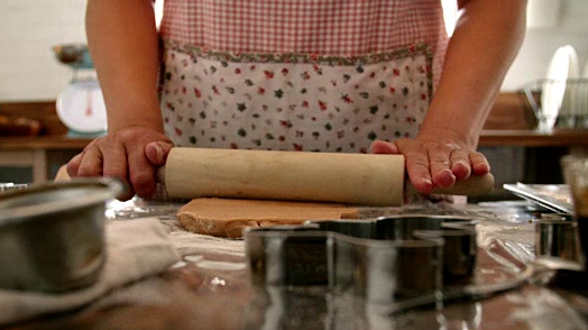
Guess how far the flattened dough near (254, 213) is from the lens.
The flattened dough near (254, 213) lies at roughly 34.0 inches from the camera.

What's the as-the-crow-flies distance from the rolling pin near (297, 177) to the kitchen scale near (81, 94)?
The distance from the rolling pin near (297, 177) to the kitchen scale near (81, 94) is 57.4 inches.

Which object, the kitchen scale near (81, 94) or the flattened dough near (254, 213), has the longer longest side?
Between the flattened dough near (254, 213) and the kitchen scale near (81, 94), the bigger item is the kitchen scale.

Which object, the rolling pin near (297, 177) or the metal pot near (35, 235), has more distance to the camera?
For the rolling pin near (297, 177) versus the metal pot near (35, 235), the deeper object is the rolling pin.

